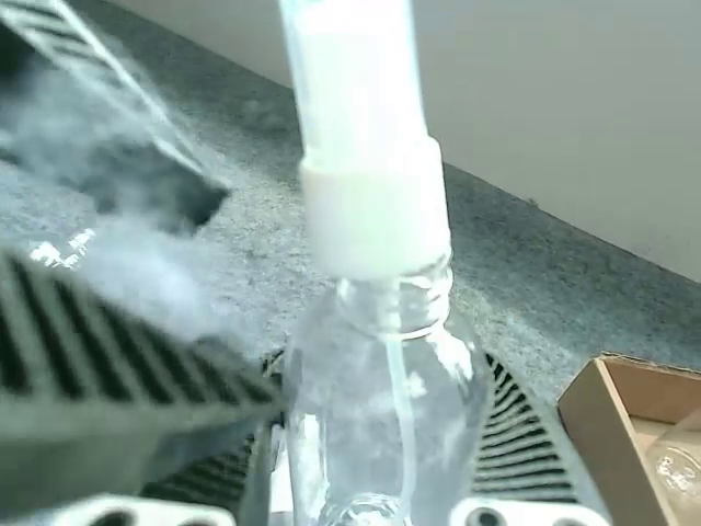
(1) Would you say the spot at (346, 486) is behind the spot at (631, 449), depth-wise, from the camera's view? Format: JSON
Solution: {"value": false}
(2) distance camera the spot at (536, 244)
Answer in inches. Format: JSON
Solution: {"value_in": 15.8}
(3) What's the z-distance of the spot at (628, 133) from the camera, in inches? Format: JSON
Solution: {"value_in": 15.4}
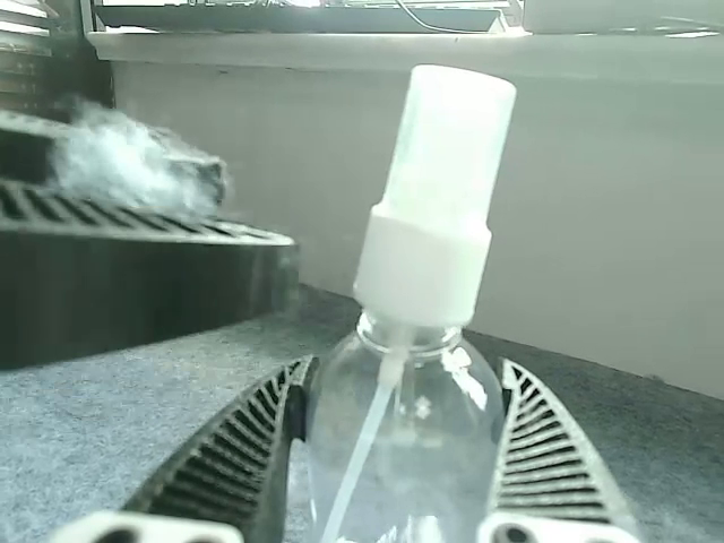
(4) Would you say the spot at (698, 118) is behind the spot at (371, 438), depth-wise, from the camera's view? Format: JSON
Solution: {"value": true}
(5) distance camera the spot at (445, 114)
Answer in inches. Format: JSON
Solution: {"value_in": 3.1}
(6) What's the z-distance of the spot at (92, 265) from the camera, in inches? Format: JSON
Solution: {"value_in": 4.4}
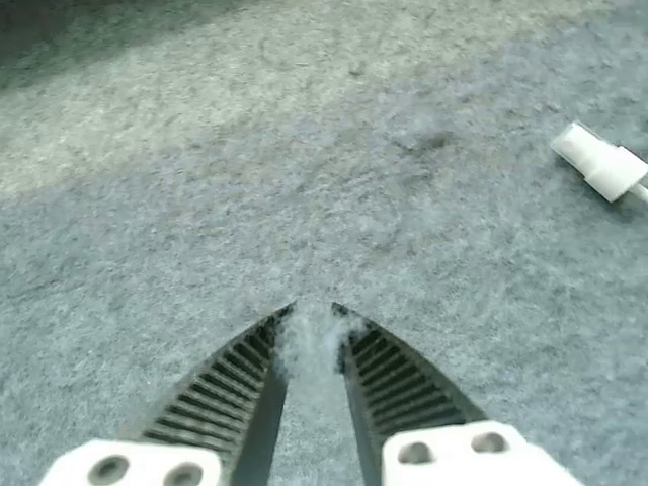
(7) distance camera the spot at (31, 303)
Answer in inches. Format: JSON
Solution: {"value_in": 10.6}
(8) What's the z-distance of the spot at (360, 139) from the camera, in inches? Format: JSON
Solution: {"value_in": 10.3}
